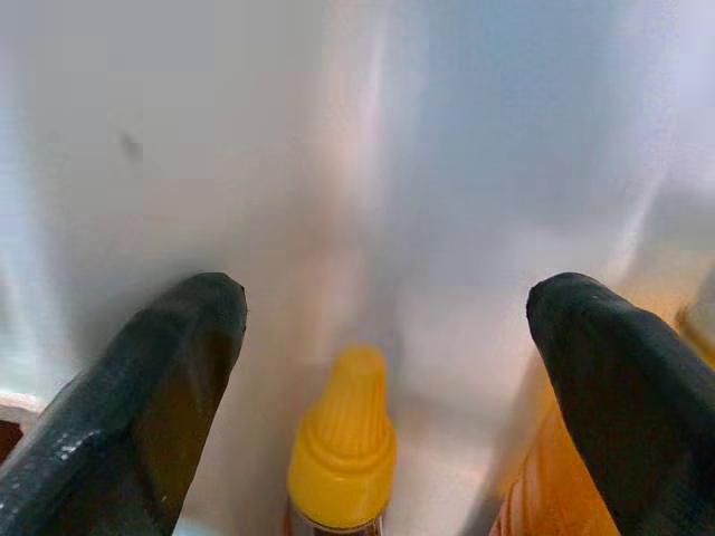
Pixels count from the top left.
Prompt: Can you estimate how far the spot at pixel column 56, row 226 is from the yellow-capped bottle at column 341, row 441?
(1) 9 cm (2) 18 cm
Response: (1) 9 cm

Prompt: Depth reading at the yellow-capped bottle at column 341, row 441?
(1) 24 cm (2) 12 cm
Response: (2) 12 cm

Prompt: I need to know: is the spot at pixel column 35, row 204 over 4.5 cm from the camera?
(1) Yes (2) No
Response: (1) Yes

